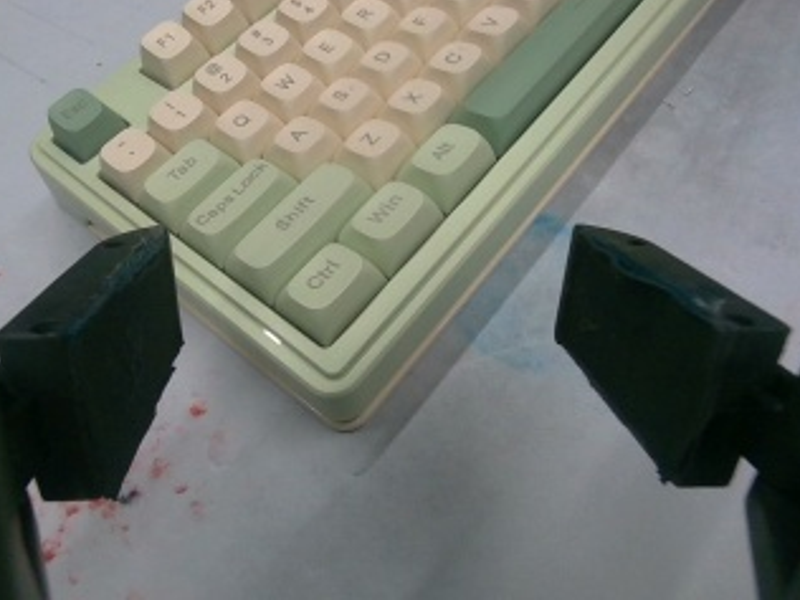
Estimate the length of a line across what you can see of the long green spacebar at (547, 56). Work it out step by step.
Physical size: about 1.7 cm
Opposite edges: (527, 38), (570, 77)
Apparent size = sqrt((570 - 527)^2 + (77 - 38)^2) = 58 px
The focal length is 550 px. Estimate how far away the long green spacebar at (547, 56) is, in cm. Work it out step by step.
Distance from the camera = focal length * physical size / apparent size = 550 * 1.7 / 58 = 16.1 cm
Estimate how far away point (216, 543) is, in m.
0.13
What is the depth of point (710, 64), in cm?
17.7
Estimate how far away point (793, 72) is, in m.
0.17
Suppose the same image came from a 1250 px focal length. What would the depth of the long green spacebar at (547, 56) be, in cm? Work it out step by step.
Distance from the camera = focal length * physical size / apparent size = 1250 * 1.7 / 58 = 36.6 cm
